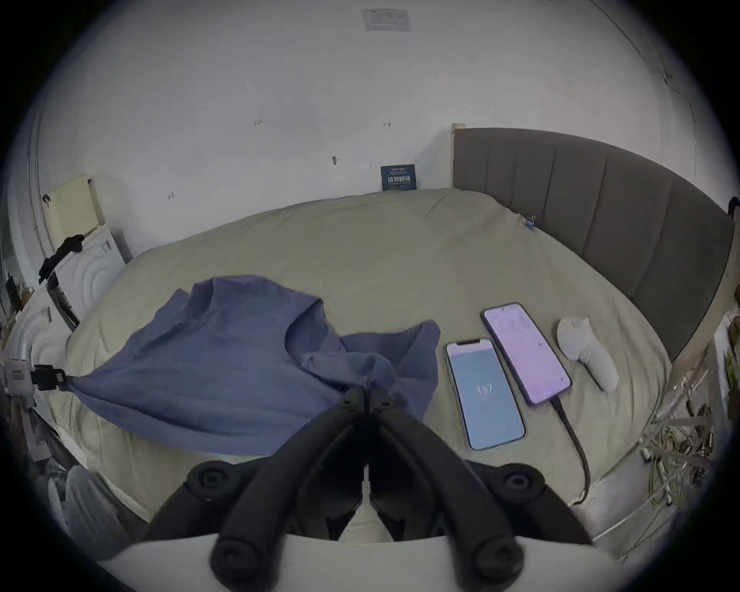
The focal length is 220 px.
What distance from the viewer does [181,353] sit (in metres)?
0.27

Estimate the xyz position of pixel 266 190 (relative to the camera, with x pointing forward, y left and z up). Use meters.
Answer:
(0.948, 0.527, 0.535)

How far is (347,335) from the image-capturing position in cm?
30.2

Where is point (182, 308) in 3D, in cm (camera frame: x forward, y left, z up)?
(33.6, 37.7, -2.5)

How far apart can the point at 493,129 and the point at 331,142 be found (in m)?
0.71

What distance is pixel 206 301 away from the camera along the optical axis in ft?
1.17

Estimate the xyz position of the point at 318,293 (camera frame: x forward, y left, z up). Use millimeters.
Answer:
(375, 90, 5)

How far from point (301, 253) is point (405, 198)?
19.86 inches

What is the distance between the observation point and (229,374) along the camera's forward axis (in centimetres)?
24.5

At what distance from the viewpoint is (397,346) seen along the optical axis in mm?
262

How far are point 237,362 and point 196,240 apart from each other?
897 millimetres

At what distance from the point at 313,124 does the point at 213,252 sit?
72.6 cm

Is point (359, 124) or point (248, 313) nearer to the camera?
point (248, 313)

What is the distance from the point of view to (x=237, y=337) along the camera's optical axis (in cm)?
29.8

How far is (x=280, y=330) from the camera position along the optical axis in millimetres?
299

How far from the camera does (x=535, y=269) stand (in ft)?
1.15

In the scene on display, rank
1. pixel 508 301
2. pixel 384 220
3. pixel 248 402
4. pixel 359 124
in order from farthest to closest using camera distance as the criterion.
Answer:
pixel 359 124 > pixel 384 220 > pixel 508 301 > pixel 248 402

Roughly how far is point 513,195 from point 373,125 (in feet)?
2.35

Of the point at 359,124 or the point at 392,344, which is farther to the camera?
the point at 359,124

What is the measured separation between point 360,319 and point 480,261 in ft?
0.86

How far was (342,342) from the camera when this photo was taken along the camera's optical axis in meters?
0.29

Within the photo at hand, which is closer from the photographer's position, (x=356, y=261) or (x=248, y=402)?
(x=248, y=402)

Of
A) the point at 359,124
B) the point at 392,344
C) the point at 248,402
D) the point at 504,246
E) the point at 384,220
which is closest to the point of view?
the point at 248,402
